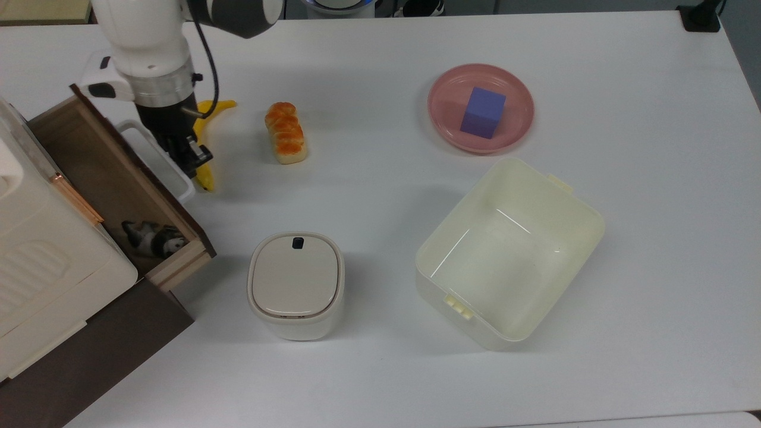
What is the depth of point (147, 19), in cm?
54.6
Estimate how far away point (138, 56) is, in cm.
58.1
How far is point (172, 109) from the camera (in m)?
0.661
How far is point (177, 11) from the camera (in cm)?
57.7
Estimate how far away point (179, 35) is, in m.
0.596
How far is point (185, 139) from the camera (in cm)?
70.8
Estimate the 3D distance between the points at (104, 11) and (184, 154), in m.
0.250
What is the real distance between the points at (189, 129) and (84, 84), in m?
0.129
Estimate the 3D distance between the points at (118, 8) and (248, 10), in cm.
13.5
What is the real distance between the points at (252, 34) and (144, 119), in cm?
18.2
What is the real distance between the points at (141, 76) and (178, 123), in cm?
9.0
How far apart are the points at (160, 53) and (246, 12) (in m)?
0.106
